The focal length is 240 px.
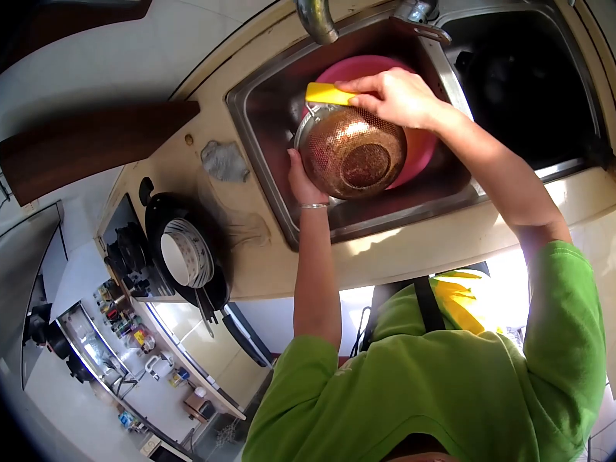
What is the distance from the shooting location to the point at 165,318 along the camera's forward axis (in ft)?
8.07

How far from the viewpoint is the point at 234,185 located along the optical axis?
0.47m

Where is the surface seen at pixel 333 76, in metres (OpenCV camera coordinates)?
(0.047, -0.317, 0.410)

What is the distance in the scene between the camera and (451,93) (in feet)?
0.90

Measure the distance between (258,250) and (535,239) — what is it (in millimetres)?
495

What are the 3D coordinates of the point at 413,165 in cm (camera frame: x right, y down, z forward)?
(21.0, -13.2, 43.1)

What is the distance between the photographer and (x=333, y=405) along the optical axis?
0.618 feet

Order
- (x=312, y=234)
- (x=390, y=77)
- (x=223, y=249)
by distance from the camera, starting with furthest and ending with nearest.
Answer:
(x=223, y=249) > (x=312, y=234) > (x=390, y=77)

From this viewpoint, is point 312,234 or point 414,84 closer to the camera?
point 414,84

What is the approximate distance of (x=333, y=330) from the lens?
34.3cm

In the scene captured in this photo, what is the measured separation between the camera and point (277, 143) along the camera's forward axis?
537mm

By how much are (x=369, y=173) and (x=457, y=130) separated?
0.16 meters

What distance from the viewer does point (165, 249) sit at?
0.48 meters

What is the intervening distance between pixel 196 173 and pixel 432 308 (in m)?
0.56

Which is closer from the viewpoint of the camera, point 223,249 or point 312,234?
point 312,234

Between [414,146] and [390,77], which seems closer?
[390,77]

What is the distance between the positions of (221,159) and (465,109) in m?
0.45

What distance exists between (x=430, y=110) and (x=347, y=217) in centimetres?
40.7

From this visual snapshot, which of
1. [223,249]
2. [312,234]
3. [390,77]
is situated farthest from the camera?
[223,249]

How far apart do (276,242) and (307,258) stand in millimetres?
125

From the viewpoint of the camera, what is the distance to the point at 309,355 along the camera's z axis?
260 millimetres

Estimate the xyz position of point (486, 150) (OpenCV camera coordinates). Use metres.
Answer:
(0.186, -0.084, 0.187)

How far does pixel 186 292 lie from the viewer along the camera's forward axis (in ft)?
2.61
